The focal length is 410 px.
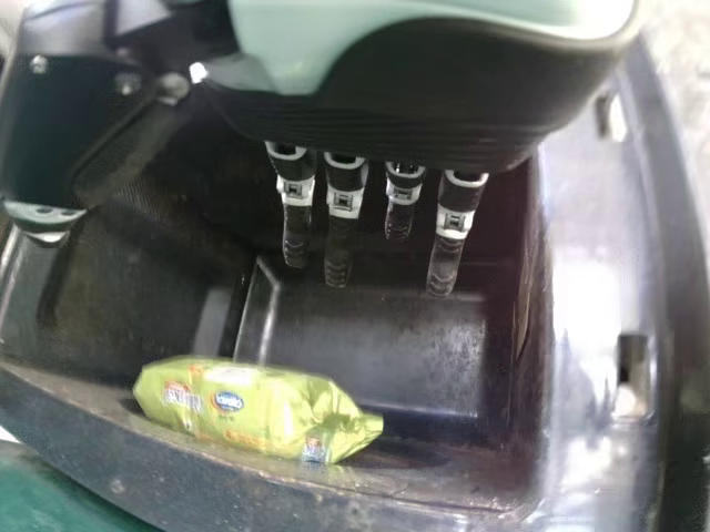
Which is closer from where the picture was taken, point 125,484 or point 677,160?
point 677,160

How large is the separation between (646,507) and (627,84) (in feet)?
0.44

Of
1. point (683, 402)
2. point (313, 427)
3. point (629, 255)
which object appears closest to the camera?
point (683, 402)

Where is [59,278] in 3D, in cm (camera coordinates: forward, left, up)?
(24.0, 22.5, -2.8)

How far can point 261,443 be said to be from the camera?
0.523 feet

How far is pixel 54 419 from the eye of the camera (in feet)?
0.49

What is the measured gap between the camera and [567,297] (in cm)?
10.8

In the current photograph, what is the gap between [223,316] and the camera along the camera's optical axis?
1.414ft

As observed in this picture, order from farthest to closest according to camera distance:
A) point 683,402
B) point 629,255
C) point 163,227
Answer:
point 163,227
point 629,255
point 683,402

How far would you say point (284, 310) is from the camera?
46.6 centimetres

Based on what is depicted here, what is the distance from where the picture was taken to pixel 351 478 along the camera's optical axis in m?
0.13

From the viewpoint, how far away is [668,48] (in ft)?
0.32

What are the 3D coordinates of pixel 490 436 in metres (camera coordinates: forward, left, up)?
(0.325, -0.108, -0.175)

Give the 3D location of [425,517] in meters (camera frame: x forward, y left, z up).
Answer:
(0.094, -0.015, -0.076)

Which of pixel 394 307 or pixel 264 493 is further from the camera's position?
pixel 394 307

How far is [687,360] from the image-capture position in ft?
0.25

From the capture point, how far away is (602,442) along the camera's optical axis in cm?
8.7

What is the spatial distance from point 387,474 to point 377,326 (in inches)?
10.96

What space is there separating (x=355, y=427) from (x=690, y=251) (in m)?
0.16

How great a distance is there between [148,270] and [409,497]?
31.3cm

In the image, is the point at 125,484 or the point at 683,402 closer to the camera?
the point at 683,402

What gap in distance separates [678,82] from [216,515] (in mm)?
202

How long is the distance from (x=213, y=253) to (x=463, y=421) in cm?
30.1
